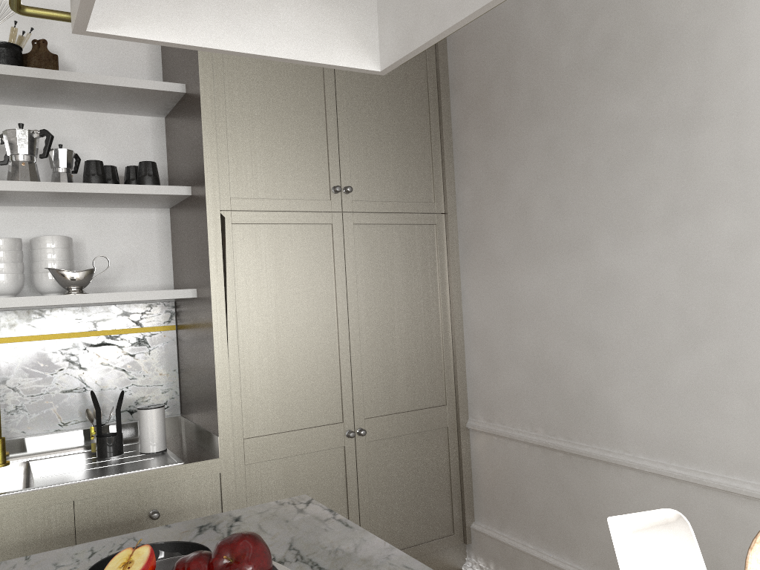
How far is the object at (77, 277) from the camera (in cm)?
228.1
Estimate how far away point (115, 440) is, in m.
2.282
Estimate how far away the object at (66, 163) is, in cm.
234.6
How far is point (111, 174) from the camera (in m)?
2.359
